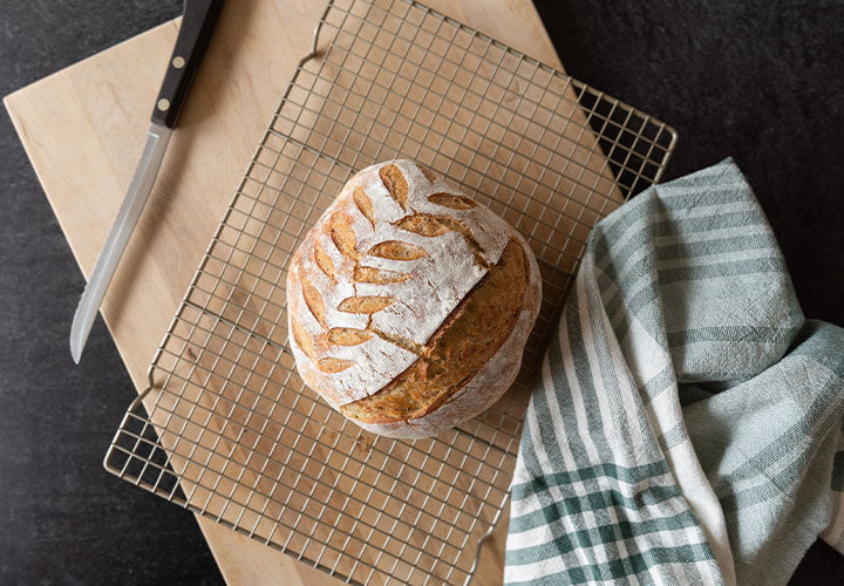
From the viewpoint of this photo, the loaf of bread at [409, 301] is 83 centimetres away.
The distance from the camera to the surface at [270, 29] is 97 centimetres.
The camera sees the surface at [252, 32] at a depth of 97 centimetres.
The distance from the camera to the surface at [400, 210] comes out to 85 centimetres.
Measured point to point, the loaf of bread at [409, 301] and the surface at [360, 117] are 21 centimetres apart.
The range from the camera to the surface at [360, 117] is 96 centimetres.
A string stretched from the surface at [252, 32] to the surface at [400, 210] would measure 24 centimetres.
